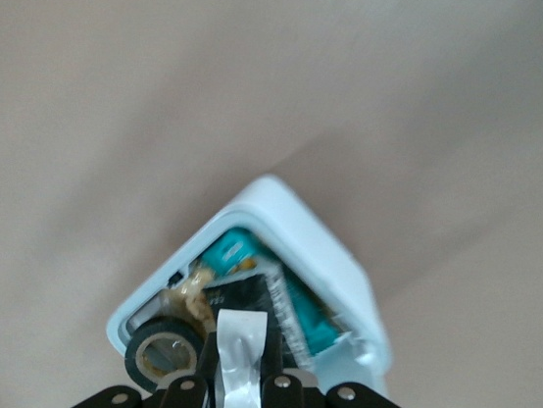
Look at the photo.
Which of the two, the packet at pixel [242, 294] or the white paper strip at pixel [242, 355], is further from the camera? Probably the packet.
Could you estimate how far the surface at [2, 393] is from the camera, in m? Roughly 0.452 m from the viewpoint.
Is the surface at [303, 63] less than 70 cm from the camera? yes
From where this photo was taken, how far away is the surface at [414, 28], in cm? About 28.7 cm.
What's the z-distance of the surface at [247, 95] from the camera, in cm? 31.6 cm.
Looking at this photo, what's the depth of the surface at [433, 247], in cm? Roughly 33.3 cm.
